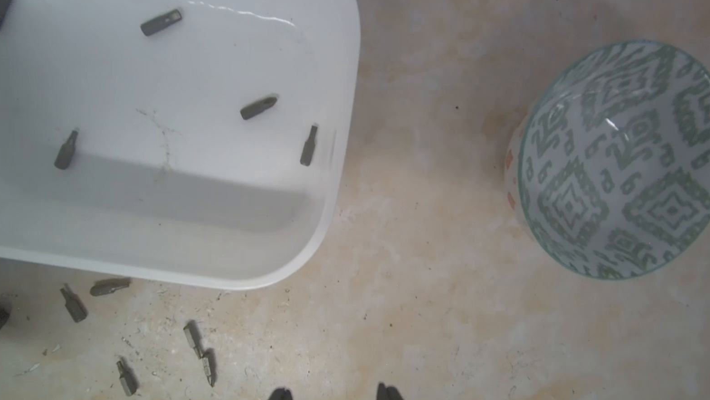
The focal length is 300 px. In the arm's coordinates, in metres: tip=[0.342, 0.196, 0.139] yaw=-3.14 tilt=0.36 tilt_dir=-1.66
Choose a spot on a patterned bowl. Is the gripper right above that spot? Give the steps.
Patterned bowl: pixel (617, 158)
Going straight down, the gripper lands at: (331, 270)
Offset right in the image ~ 0.189 m
Offset up in the image ~ 0.077 m
Image right, in the arm's axes = (cos(yaw), sin(yaw)) = (cos(-3.14), sin(-3.14)) = (-1.000, -0.002)
Image up, in the arm's axes = (-sin(yaw), cos(yaw)) = (0.002, -1.000)
Move = offset right * image right + offset up * image up = 0.189 * (-1.000, -0.002) + 0.077 * (0.002, -1.000) = (-0.189, -0.077) m
Target = tip + move = (0.342, 0.196) + (-0.189, -0.077) = (0.153, 0.119) m
Distance to move = sqrt((-0.189)**2 + (-0.077)**2) = 0.204 m
Lined up (within 0.02 m)? 0.204 >= 0.02, so no
